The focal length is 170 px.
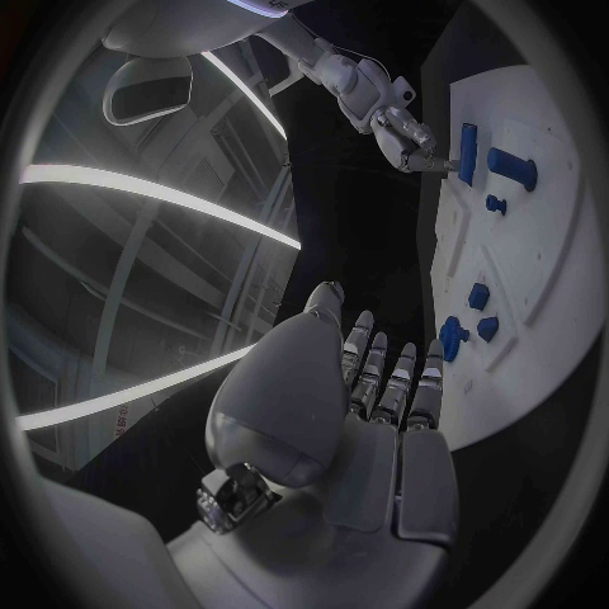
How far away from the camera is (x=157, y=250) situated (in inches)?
57.25

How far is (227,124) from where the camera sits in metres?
1.851

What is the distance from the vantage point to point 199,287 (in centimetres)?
195.4

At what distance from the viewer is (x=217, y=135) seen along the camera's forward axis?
181.7 centimetres

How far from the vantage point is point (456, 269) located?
0.213 m
